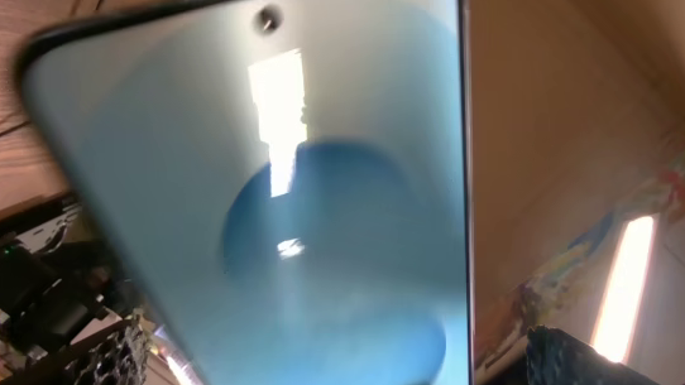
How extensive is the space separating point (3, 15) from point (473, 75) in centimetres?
73.6

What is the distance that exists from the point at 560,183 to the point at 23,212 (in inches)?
36.67

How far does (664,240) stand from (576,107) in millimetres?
1723

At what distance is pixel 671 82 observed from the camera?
0.727 metres

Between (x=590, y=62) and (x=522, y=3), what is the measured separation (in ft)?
0.566

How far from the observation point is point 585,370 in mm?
77

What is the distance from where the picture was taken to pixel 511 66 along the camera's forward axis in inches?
31.42

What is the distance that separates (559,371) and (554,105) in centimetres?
84.0

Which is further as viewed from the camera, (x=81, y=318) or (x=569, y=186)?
(x=569, y=186)

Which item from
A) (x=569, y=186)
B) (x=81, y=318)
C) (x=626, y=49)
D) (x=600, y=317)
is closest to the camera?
(x=81, y=318)

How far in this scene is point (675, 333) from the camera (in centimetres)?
182.0

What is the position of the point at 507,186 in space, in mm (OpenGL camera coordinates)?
(358, 14, -884)

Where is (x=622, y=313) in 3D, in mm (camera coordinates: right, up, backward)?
(1222, -529, -1752)

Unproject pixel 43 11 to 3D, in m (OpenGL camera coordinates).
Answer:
(-0.226, 0.137, -0.310)

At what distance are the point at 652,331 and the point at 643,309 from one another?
149 millimetres

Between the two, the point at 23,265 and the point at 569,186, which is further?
the point at 569,186

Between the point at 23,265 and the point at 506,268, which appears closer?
the point at 23,265

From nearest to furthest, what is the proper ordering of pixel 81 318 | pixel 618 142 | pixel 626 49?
pixel 81 318
pixel 626 49
pixel 618 142

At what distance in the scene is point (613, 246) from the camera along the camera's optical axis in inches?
86.12

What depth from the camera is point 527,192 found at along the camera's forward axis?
2.893 ft

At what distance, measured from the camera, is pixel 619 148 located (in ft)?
2.672

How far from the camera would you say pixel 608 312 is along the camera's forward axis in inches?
70.02

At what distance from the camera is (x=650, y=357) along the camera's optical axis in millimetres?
1775
